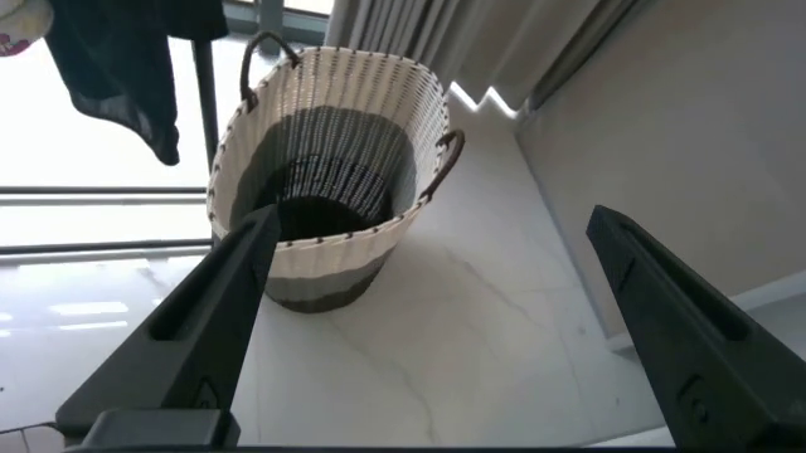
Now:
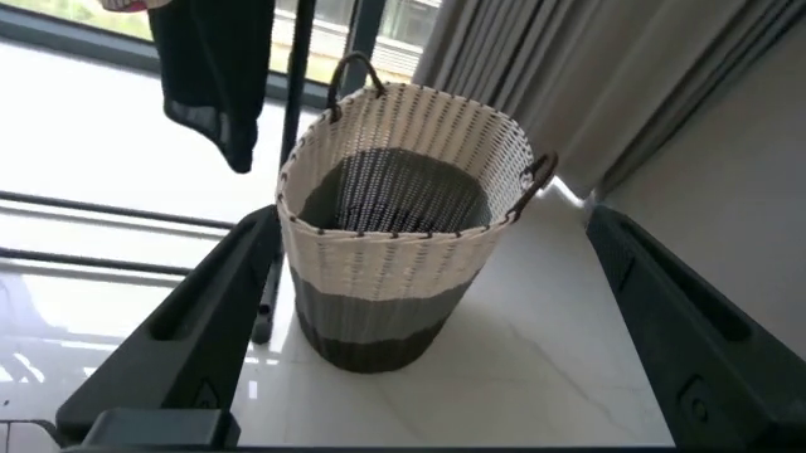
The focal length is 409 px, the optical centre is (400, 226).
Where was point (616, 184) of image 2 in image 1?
[547, 95]
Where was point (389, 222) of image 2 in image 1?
[325, 169]
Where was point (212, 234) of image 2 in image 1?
[148, 199]
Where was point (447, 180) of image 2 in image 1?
[376, 129]
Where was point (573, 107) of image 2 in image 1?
[507, 17]
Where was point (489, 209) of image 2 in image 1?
[415, 162]
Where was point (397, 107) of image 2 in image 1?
[315, 71]
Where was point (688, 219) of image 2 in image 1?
[607, 133]
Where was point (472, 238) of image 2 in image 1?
[388, 230]
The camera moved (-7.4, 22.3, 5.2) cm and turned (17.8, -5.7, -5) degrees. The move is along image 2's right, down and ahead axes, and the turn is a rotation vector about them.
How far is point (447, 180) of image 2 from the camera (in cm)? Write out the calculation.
Same point in image 1: (376, 129)
Lens distortion: small
Without the rotation = (376, 129) rotated by (-17.8, 5.7, 5) degrees = (420, 258)
Parallax in y = 258 - 180 = 78 px
Pixels from centre = 258 - 226 = 32 px
Depth = (focal length · move down - pixels from centre · move ahead) / parallax = (409 · 22.3 - 32 · 5.2) / 78 = (9120.7 - 166.4) / 78 = 8954.3 / 78 = 114.8 cm
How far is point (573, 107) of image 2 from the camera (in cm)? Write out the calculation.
Same point in image 1: (507, 17)
Lens distortion: small
Without the rotation = (507, 17) rotated by (-17.8, 5.7, 5) degrees = (551, 166)
Parallax in y = 166 - 107 = 59 px
Pixels from centre = 166 - 226 = -60 px
Depth = (focal length · move down - pixels from centre · move ahead) / parallax = (409 · 22.3 - (-60) · 5.2) / 59 = (9120.7 - (-312)) / 59 = 9432.7 / 59 = 159.9 cm
